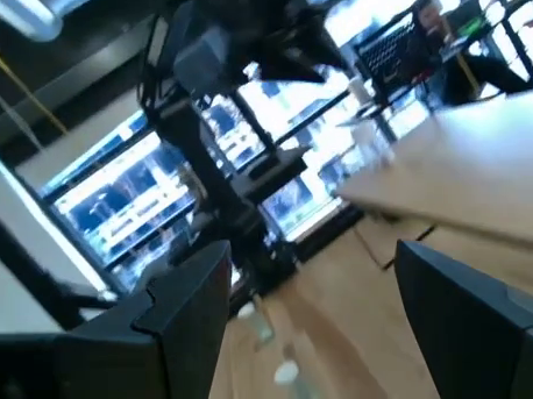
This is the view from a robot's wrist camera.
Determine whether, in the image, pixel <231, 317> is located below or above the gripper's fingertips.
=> below
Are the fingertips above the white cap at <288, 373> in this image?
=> yes
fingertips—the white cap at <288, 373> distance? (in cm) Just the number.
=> 32.9
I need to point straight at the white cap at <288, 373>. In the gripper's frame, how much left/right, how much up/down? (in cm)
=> left 0.7, down 25.9
